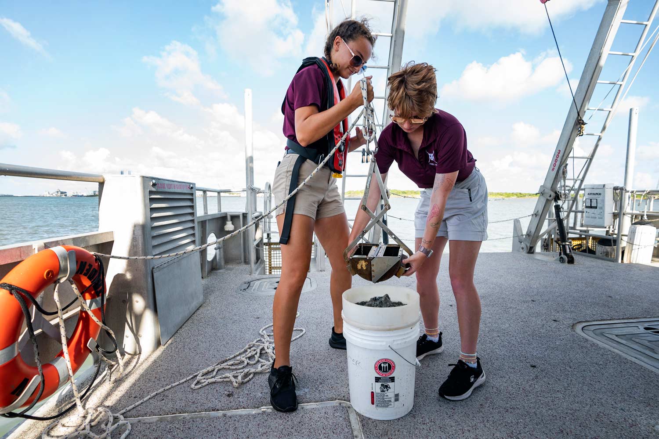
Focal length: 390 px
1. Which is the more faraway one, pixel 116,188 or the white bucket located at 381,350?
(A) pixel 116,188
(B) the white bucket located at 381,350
(A)
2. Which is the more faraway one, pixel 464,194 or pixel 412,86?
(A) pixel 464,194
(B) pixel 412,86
(A)
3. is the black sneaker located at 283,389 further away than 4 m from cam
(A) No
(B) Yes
(A)
